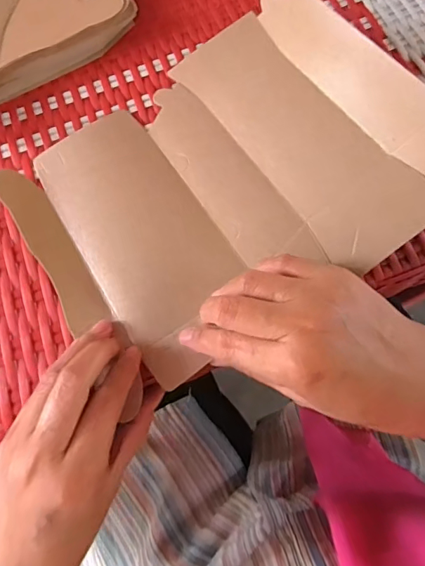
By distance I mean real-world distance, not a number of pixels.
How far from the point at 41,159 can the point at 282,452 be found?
1.147ft

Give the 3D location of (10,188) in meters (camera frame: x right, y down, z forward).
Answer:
(-0.147, -0.072, 0.322)

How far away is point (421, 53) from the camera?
35.2cm

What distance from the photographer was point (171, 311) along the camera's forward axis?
309 mm

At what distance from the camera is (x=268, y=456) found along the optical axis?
0.485 meters

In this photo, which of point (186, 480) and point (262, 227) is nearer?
point (262, 227)

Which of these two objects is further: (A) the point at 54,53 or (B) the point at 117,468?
(A) the point at 54,53

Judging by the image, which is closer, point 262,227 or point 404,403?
point 404,403

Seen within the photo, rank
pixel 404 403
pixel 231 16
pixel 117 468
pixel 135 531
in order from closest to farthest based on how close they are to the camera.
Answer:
pixel 404 403, pixel 117 468, pixel 231 16, pixel 135 531

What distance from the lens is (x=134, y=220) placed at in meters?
0.322

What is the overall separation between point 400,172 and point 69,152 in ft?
0.774

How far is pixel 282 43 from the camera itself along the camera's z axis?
32.4 centimetres

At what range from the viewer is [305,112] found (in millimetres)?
316

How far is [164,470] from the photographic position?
0.468 m

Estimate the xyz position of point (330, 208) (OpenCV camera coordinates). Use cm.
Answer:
(7.9, -5.4, 30.8)

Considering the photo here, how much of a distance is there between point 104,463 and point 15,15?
33.4 centimetres

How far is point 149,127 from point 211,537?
34.3cm

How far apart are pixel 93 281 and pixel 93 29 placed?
0.662 feet

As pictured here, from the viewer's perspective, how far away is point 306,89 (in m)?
0.318

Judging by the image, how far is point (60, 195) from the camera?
1.076 feet

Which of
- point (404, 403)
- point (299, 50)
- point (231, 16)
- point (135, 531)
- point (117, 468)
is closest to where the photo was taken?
point (404, 403)

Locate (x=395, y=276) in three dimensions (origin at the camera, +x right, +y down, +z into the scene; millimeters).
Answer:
(120, -9, 314)

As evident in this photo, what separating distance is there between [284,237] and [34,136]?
0.210m
